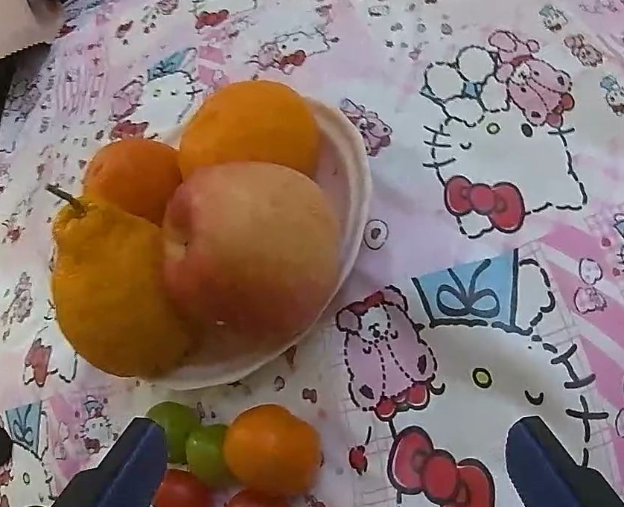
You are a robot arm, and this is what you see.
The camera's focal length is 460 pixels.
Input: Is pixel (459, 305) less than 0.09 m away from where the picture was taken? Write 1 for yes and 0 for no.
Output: 0
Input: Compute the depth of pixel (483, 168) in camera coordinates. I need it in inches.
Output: 9.1 in
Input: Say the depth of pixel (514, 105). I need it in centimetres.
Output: 23.5 cm
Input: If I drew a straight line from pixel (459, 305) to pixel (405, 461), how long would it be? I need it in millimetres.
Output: 75 mm
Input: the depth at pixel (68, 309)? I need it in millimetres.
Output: 197 mm
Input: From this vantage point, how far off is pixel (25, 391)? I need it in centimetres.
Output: 29.3 cm
